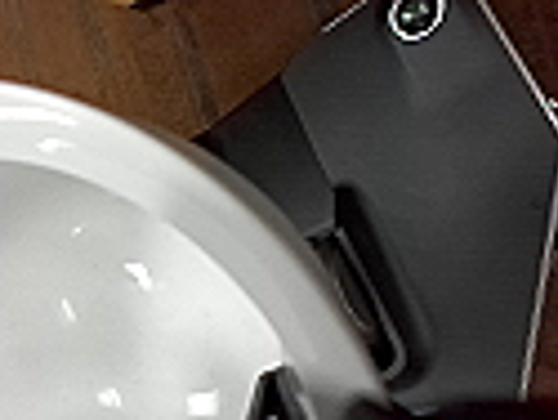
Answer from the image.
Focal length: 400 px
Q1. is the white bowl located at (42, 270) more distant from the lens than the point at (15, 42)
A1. No

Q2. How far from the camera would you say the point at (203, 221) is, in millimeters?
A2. Approximately 106 mm

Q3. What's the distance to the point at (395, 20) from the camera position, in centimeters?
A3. Approximately 44.3 cm

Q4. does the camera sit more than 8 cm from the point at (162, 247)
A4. Yes

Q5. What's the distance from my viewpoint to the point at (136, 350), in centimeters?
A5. Approximately 16.3 cm

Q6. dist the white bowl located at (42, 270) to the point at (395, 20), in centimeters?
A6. Approximately 42.7 cm

